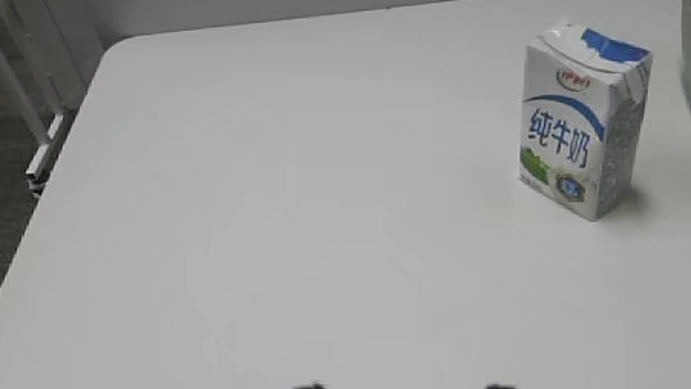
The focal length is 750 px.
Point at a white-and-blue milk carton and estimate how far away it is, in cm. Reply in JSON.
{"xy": [582, 121], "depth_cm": 42.4}
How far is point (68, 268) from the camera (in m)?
0.478
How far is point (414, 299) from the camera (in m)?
0.444
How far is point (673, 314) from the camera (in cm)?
42.0
